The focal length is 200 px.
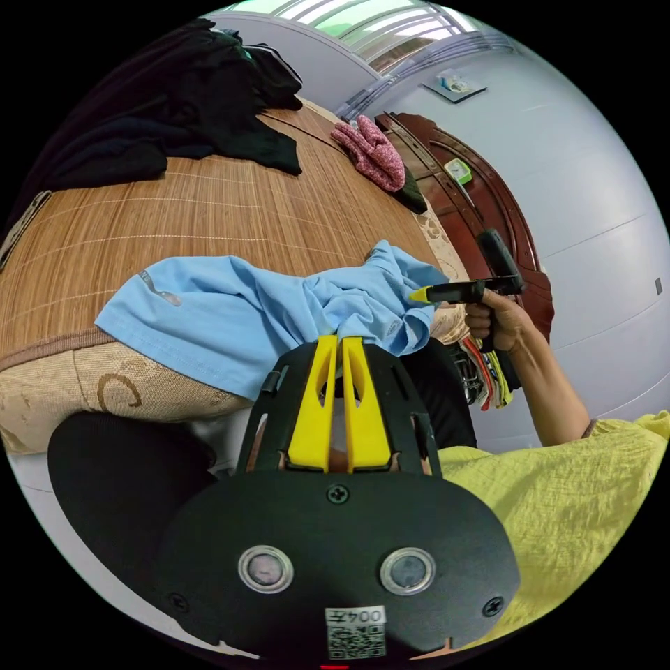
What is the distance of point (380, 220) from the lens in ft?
1.70

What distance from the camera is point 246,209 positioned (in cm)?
22.3

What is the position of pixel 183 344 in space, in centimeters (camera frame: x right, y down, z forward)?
(-13.4, 0.3, 14.0)

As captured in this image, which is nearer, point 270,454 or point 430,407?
point 270,454

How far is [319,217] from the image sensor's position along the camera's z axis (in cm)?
32.4

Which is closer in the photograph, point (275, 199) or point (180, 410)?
point (180, 410)

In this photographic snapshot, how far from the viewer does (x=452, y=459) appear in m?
0.25

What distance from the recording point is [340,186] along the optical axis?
0.43m

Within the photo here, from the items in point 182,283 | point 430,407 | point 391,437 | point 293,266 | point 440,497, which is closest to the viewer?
point 440,497

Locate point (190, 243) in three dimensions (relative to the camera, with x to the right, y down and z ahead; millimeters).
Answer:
(-159, -106, 163)

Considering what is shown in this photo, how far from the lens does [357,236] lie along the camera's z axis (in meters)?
0.39

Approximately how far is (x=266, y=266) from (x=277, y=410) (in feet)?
0.65

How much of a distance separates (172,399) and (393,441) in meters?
0.19

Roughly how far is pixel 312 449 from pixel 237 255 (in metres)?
0.22

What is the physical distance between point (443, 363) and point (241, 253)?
442mm

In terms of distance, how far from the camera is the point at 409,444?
64 mm

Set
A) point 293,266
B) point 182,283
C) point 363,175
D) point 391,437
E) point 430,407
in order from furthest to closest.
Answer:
point 363,175, point 430,407, point 293,266, point 182,283, point 391,437

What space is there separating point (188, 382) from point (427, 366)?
423 mm

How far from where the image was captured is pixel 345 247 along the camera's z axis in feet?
1.14

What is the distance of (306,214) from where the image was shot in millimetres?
303

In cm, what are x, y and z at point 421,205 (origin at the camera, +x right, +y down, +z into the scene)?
(45.2, -72.8, 85.1)

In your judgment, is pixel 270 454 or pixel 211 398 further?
pixel 211 398

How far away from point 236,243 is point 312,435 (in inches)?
9.14
